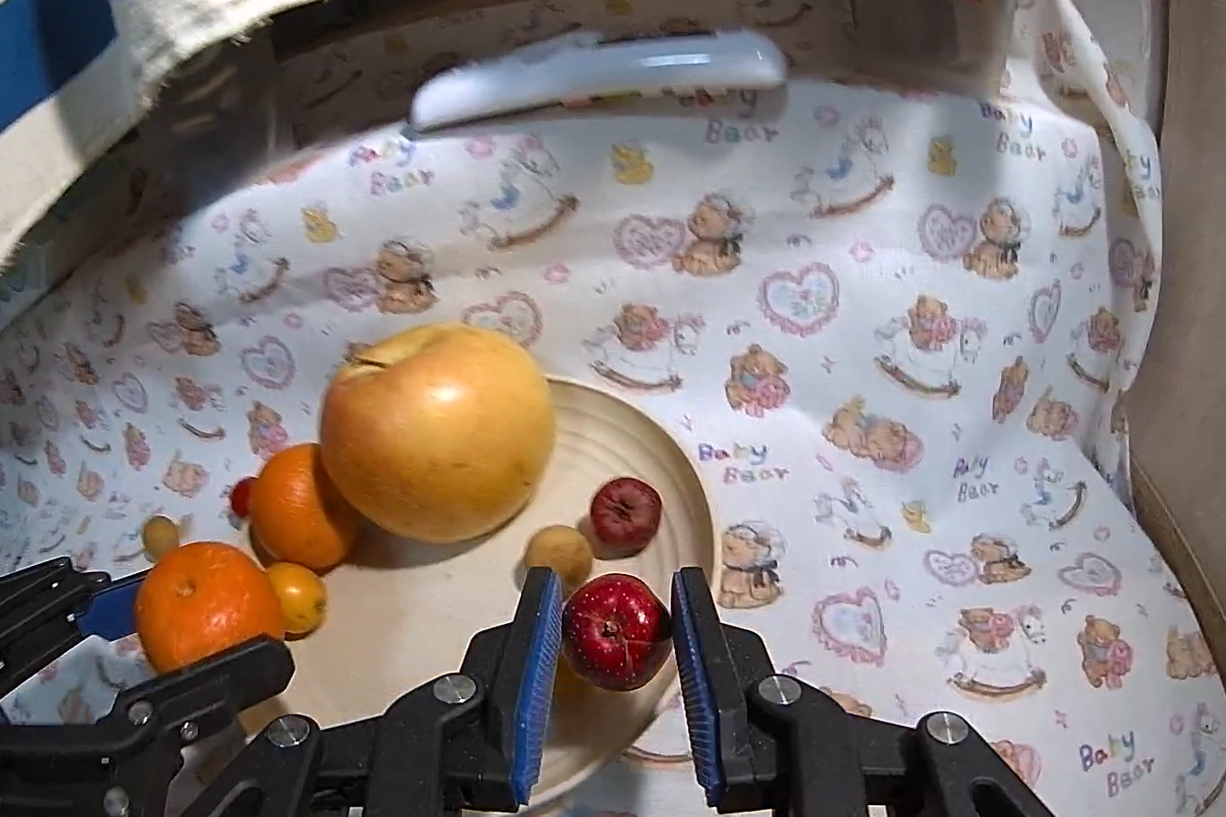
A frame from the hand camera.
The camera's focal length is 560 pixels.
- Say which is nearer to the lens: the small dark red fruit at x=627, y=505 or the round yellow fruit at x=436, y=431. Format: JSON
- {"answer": "round yellow fruit"}
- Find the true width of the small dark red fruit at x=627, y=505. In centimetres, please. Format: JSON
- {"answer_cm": 2.4}
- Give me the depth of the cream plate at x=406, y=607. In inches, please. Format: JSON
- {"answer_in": 7.4}
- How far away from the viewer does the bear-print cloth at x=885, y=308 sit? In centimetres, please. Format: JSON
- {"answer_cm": 21.4}
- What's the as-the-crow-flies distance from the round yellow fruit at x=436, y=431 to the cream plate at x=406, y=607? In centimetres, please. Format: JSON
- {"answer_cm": 7.2}
